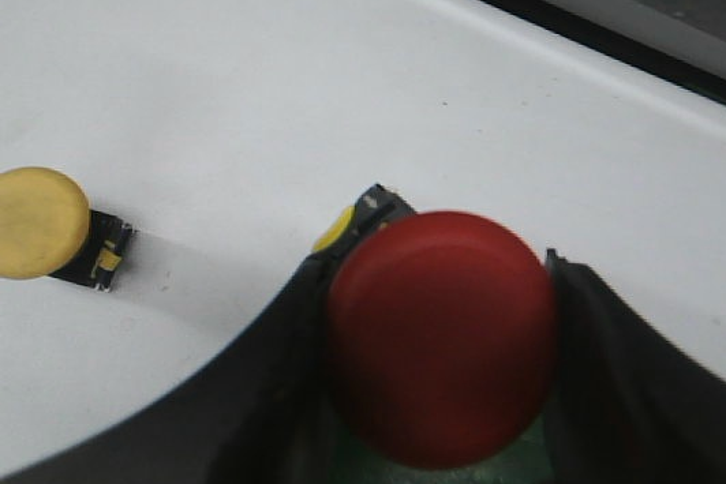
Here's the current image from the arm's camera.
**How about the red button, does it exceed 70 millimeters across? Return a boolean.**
false

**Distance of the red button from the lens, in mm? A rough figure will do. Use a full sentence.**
From the look of it, the red button is 105 millimeters from the camera.

